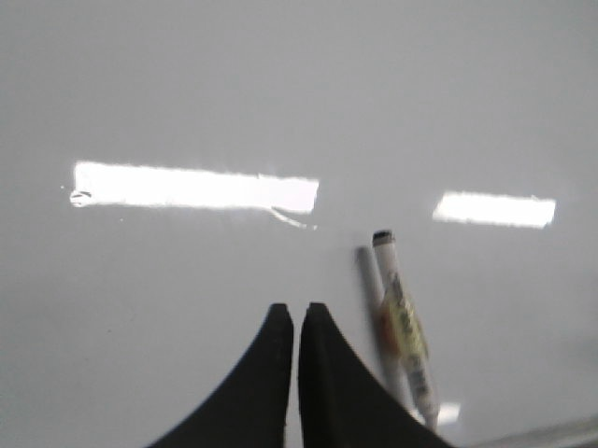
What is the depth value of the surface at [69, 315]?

22.2 cm.

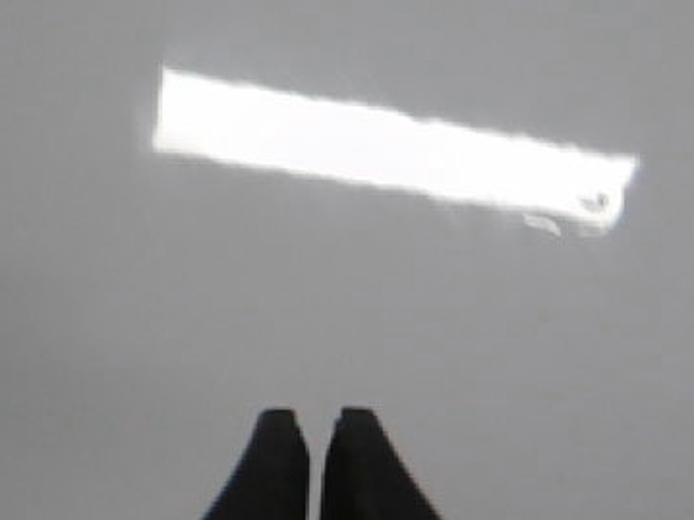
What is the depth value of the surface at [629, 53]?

31.8 cm.

